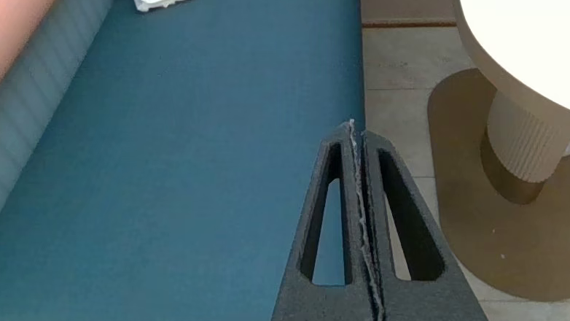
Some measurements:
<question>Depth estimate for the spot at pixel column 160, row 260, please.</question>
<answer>Approximately 60.7 cm.</answer>
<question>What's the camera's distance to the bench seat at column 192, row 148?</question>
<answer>71.7 cm from the camera.</answer>
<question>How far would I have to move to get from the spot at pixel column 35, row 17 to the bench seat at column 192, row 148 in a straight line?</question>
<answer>Straight line: 30.3 cm.</answer>
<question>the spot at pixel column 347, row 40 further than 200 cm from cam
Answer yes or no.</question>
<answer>No.</answer>
